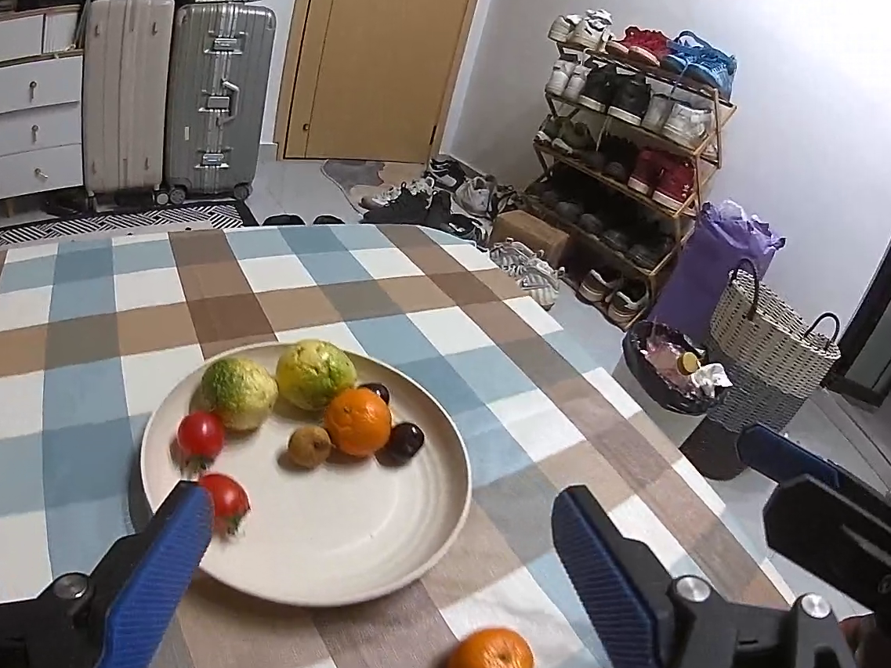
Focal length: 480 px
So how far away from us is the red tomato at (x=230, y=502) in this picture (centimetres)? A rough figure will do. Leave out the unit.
24

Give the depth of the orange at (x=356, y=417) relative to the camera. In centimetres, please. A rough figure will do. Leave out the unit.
29

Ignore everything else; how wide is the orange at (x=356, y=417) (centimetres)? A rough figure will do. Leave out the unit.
4

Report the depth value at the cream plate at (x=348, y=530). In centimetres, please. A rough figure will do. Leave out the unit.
27

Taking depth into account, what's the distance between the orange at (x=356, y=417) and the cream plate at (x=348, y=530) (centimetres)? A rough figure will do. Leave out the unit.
7

